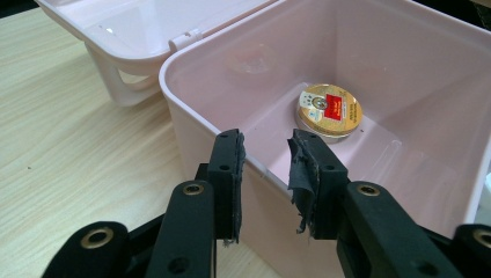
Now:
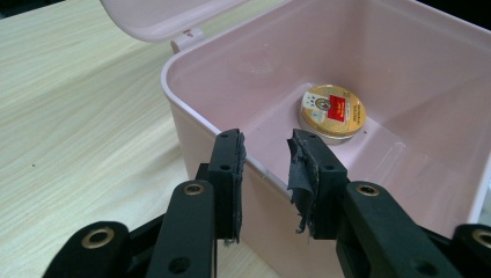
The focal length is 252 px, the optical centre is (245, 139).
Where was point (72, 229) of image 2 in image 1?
[69, 232]
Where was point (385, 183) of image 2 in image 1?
[381, 182]
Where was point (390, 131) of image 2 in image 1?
[386, 129]
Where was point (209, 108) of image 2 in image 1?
[206, 108]
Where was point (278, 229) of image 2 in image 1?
[278, 227]
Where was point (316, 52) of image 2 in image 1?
[312, 52]
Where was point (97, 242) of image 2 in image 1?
on the gripper
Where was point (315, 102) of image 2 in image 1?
[312, 101]
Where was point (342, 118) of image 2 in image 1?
[338, 117]
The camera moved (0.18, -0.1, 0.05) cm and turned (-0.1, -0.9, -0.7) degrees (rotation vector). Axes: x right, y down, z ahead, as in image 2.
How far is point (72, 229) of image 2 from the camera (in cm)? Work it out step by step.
In image 1: (69, 232)
Lens distortion: small
Corrected for the turn = (69, 232) rotated by (0.1, 0.9, 0.7) degrees = (74, 228)
Disparity in x = 74 - 72 = 2 px, too small to triangulate
Estimated depth ≈ 20.2 cm
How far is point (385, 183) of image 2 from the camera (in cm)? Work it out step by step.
In image 1: (381, 182)
Lens distortion: small
Corrected for the turn = (381, 182) rotated by (0.1, 0.9, 0.7) degrees = (386, 184)
Disparity in x = 386 - 385 = 1 px, too small to triangulate
Estimated depth ≈ 24.9 cm
